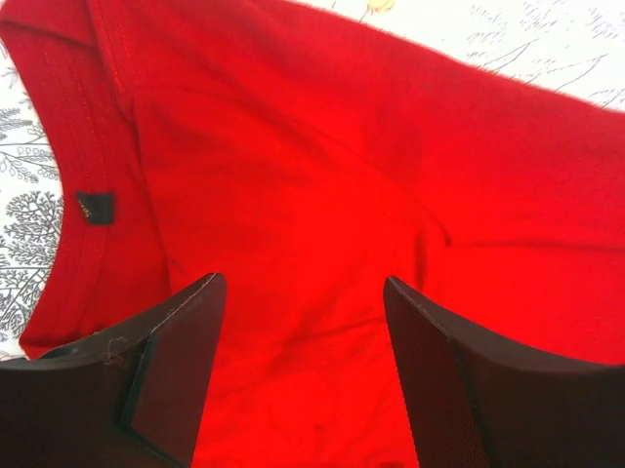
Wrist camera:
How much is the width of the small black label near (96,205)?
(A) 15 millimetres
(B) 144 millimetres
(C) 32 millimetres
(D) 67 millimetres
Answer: A
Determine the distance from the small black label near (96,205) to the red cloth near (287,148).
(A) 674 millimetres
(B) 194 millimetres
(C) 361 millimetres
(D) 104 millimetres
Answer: D
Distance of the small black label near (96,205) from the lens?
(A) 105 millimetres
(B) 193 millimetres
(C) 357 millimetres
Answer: B
